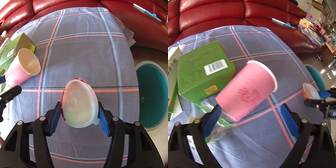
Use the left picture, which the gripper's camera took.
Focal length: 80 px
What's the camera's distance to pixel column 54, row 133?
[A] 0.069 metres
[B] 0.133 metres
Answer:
B
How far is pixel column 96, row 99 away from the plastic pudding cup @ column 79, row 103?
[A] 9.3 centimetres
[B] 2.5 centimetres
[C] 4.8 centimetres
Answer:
B
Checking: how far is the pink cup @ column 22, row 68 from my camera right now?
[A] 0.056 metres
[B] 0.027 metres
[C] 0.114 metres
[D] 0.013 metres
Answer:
C
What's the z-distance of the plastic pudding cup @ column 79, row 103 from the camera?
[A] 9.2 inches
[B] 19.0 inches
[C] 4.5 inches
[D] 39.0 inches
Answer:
C
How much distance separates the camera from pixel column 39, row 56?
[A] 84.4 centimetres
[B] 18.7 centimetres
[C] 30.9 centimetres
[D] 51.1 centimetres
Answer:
B
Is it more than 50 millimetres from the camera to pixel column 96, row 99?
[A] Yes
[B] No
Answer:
A
